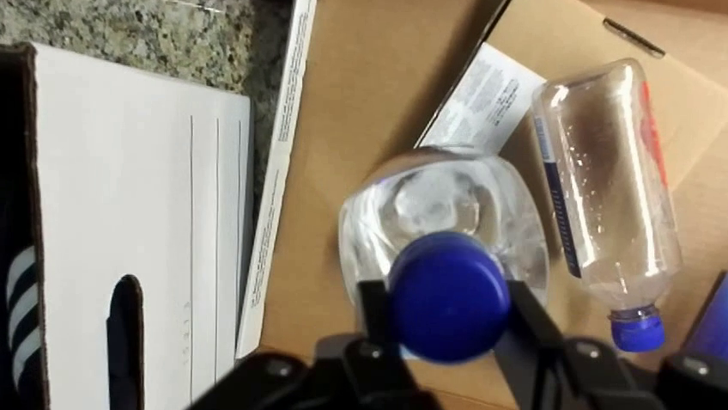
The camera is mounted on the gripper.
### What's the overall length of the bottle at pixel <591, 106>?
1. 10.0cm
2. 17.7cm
2

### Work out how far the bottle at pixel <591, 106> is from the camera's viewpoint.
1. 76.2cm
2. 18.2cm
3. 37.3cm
3

